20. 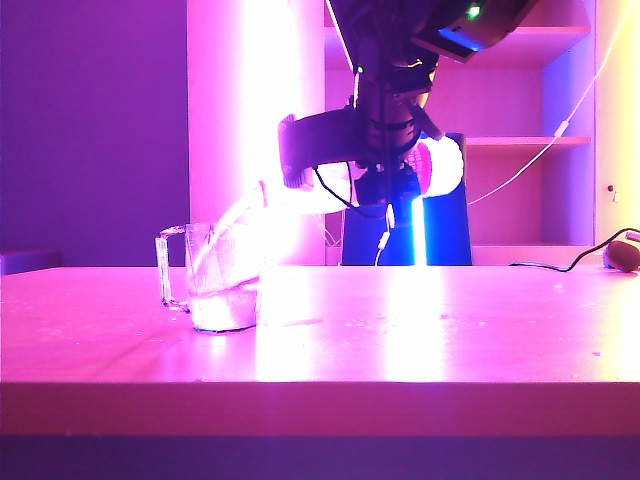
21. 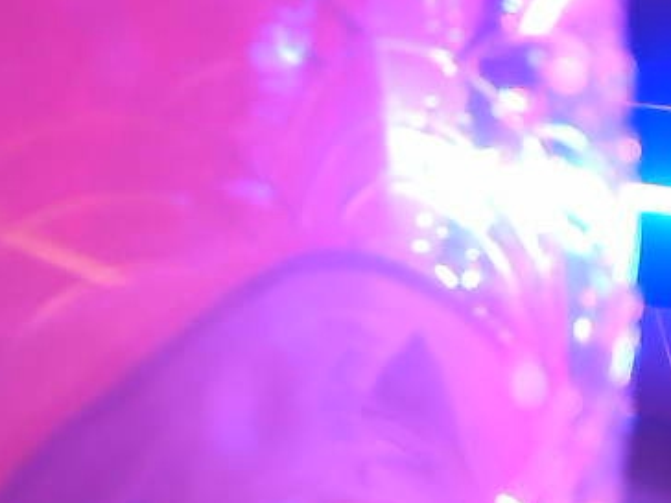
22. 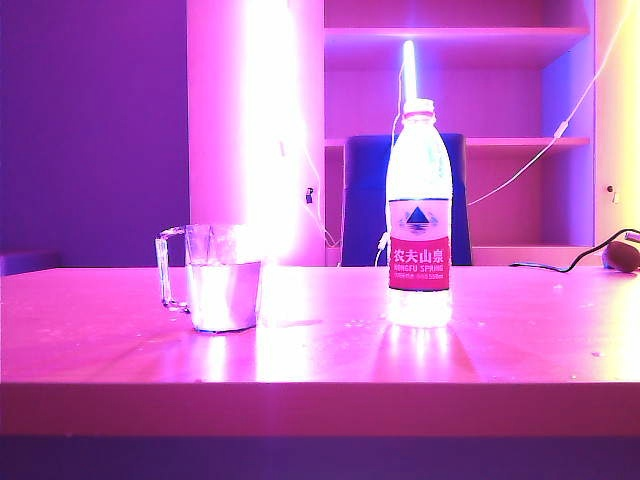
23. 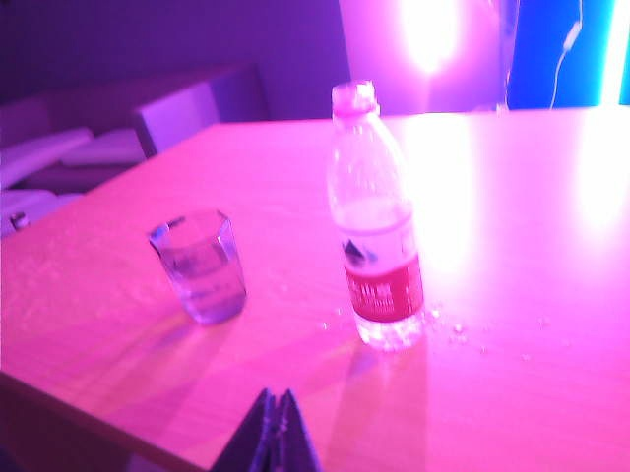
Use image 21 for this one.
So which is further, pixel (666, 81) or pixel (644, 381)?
pixel (644, 381)
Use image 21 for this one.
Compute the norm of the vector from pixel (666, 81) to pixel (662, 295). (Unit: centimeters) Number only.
27.4
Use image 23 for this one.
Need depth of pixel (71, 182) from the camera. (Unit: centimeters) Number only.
230.3
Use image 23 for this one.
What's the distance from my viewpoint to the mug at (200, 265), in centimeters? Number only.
43.8
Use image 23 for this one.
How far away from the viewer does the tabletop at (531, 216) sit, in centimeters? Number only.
54.0
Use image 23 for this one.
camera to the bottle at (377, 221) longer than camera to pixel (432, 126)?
No.
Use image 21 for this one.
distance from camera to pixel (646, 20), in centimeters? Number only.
96.8
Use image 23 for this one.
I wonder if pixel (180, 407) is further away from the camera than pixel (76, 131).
No.
